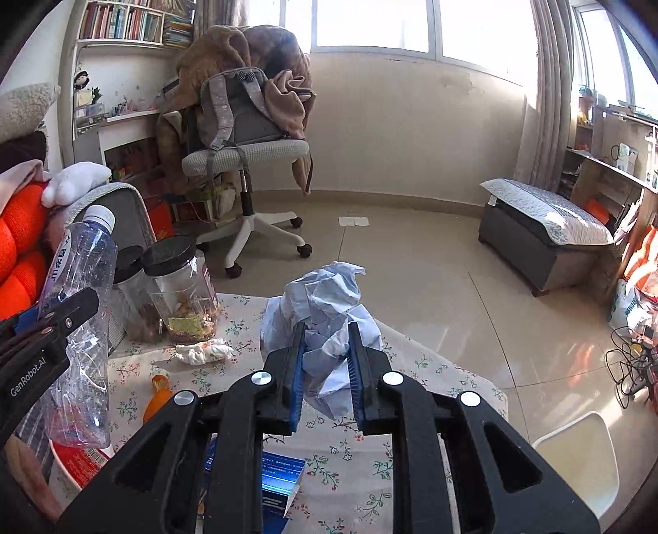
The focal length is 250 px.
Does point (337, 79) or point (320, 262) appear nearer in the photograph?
point (320, 262)

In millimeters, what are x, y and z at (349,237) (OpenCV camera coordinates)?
(103, -155, 1266)

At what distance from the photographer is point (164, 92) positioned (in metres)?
1.120

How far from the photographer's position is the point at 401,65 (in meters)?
1.139

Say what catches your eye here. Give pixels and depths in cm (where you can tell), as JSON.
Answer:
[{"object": "crumpled tissue", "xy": [204, 352], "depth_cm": 33.5}, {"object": "ottoman", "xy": [542, 234], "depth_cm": 76.0}, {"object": "office chair", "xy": [246, 164], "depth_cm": 75.4}, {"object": "blue-white box", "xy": [275, 489]}, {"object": "red-labelled tub", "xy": [82, 459]}, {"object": "white bin", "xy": [576, 452]}]

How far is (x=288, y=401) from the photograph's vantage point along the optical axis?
6.7 centimetres

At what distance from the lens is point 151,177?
1.112 meters

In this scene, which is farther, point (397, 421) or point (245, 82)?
point (245, 82)

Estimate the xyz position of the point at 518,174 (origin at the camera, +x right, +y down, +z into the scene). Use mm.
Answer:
(1164, -576, 1157)

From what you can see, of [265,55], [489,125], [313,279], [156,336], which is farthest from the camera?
[489,125]

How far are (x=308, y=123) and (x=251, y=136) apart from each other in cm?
79.3

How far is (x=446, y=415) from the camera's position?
0.061 m

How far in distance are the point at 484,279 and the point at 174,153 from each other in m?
1.472

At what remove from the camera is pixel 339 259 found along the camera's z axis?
109.9cm

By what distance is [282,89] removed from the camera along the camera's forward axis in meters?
0.815

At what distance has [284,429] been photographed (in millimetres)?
61

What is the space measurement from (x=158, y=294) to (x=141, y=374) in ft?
0.476

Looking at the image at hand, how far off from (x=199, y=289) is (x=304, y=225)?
106.5 centimetres
